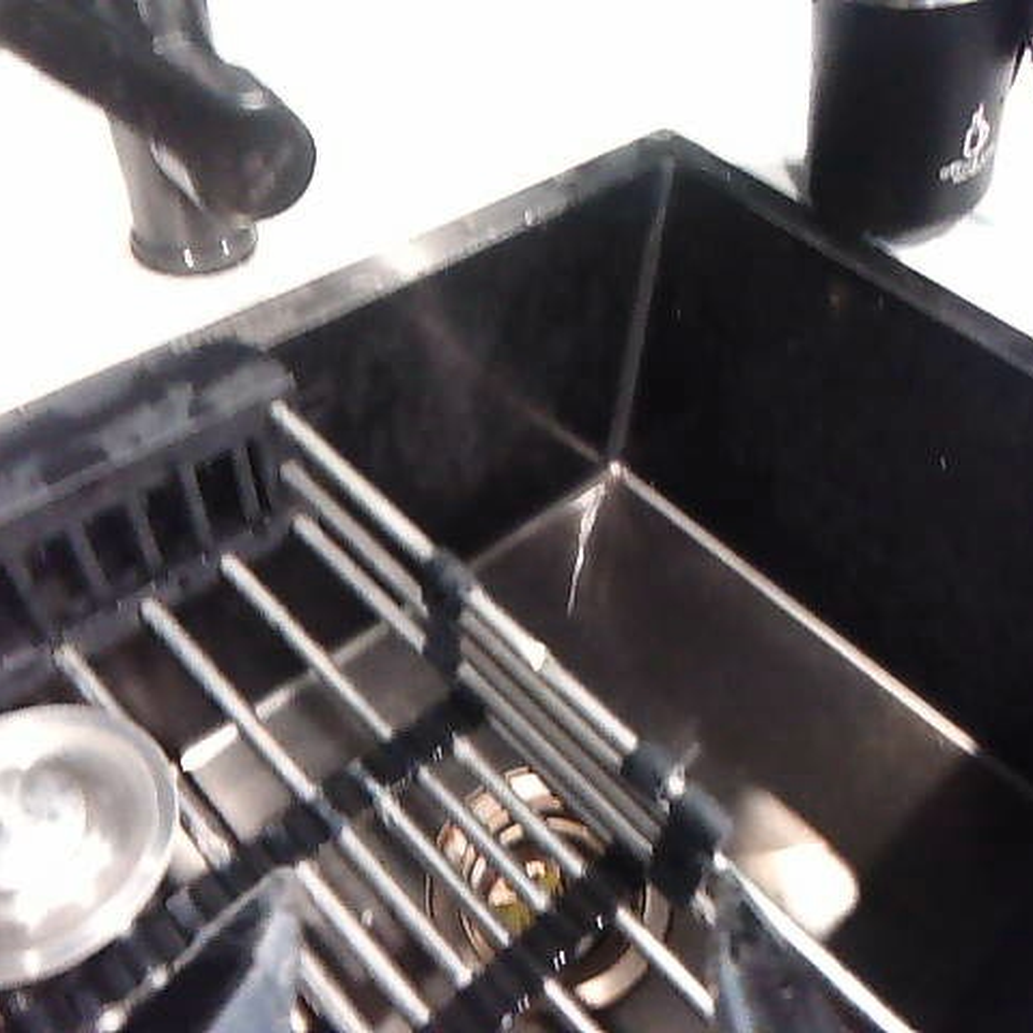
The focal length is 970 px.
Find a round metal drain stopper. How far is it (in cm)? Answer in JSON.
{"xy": [26, 840], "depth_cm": 28.6}
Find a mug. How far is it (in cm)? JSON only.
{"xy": [909, 110], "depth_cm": 40.6}
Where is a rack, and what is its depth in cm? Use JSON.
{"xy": [431, 732], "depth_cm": 34.4}
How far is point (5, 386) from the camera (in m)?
0.339
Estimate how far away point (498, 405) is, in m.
0.488
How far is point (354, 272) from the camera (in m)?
0.392
